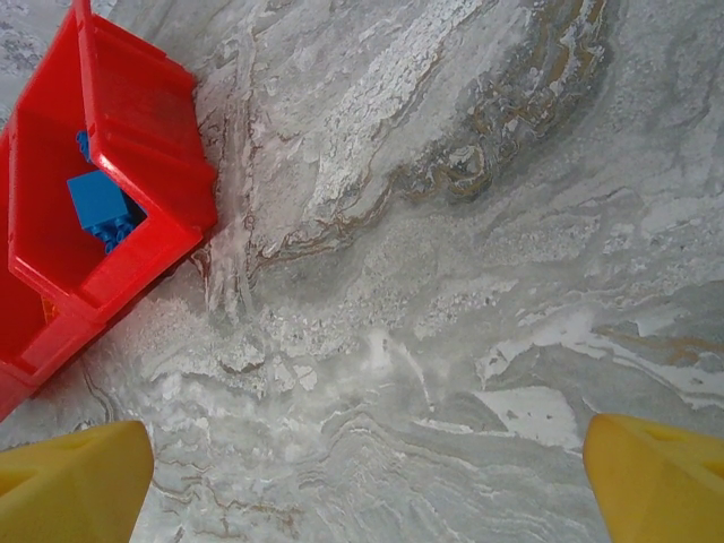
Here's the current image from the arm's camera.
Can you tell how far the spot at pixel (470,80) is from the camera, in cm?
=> 19.0
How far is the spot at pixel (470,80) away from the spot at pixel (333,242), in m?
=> 0.098
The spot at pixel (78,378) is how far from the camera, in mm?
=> 382
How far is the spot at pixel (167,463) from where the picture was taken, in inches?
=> 11.2
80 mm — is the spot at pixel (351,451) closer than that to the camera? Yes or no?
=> No.
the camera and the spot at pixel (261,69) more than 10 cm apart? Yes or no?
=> Yes.
